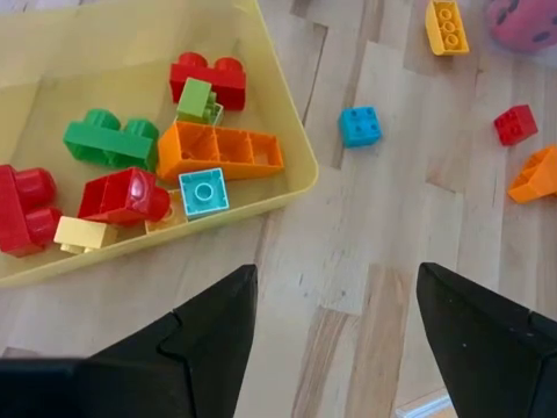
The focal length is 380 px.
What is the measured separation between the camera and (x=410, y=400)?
31.6 centimetres

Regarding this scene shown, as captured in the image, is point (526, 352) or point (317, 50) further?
point (317, 50)

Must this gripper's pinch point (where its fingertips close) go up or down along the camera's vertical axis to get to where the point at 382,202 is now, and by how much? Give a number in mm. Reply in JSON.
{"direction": "up", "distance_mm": 26}

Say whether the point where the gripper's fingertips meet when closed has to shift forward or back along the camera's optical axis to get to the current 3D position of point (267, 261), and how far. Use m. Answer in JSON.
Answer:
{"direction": "forward", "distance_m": 0.222}

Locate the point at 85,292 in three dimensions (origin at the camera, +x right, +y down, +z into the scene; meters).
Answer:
(-0.151, 0.065, 0.306)

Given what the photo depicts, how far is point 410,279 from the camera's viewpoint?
34.3cm

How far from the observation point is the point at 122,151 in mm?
302

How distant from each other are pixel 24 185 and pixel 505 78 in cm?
48.9

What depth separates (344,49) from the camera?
1.297ft

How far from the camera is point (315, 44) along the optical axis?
0.391 metres

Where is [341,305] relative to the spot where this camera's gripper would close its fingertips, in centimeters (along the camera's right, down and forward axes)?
(3.8, 6.6, 22.1)

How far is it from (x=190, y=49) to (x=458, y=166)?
29.5cm

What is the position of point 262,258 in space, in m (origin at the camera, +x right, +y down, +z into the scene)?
(-0.013, 0.043, 0.331)

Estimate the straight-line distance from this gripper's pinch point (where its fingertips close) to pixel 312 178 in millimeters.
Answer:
197

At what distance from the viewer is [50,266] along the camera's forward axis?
264 millimetres

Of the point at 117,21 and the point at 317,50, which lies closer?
the point at 117,21

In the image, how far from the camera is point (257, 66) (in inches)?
14.06

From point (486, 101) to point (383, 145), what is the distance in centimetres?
14.4

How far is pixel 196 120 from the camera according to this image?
301 millimetres

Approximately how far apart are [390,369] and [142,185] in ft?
0.837

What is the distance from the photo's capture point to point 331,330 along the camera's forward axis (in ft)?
1.058

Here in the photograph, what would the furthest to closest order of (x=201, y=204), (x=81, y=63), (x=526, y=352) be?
(x=81, y=63) > (x=201, y=204) > (x=526, y=352)

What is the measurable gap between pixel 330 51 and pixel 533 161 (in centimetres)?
24.4

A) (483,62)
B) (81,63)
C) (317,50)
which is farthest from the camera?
(483,62)

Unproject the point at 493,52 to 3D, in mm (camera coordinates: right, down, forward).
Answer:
(254, -185, 423)

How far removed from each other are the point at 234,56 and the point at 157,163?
0.137 m

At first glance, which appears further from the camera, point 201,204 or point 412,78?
point 412,78
